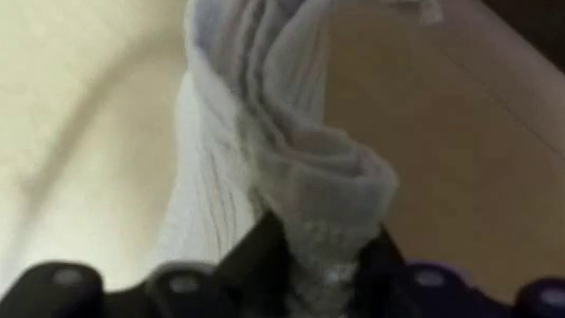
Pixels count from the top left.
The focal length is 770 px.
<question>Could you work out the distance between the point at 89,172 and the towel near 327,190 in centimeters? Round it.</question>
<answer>approximately 25 cm</answer>
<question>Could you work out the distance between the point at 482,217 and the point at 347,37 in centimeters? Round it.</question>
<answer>approximately 10 cm</answer>
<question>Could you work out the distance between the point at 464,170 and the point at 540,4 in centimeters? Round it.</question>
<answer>approximately 83 cm</answer>
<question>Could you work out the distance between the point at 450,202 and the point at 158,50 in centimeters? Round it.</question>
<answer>approximately 15 cm</answer>
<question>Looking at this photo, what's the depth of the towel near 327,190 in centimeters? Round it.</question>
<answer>approximately 15 cm</answer>
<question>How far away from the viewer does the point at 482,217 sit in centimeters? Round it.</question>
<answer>approximately 35 cm</answer>
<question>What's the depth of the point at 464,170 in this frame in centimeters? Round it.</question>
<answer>approximately 35 cm</answer>
